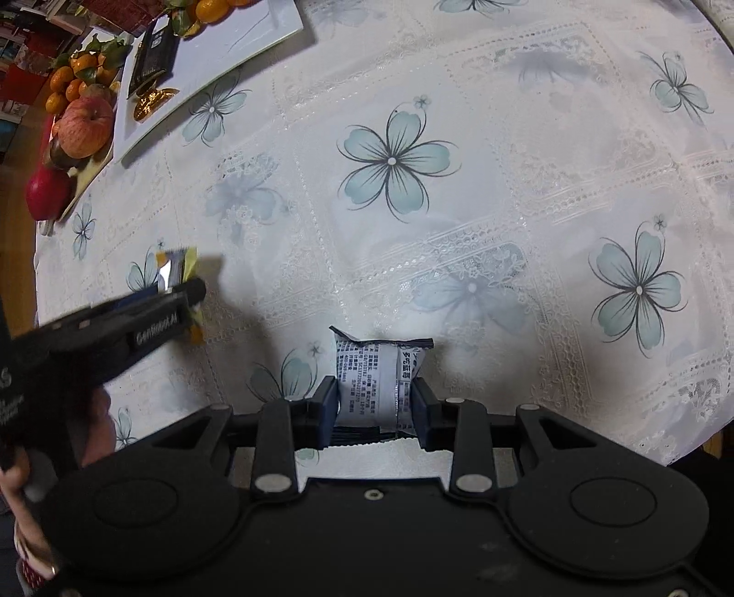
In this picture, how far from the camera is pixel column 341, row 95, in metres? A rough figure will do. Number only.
0.22

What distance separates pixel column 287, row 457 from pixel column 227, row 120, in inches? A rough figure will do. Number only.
11

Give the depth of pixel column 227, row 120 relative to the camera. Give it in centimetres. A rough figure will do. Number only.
25

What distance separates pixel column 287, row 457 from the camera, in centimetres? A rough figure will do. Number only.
7

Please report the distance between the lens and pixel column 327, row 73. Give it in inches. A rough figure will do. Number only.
9

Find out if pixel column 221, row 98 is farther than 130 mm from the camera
yes

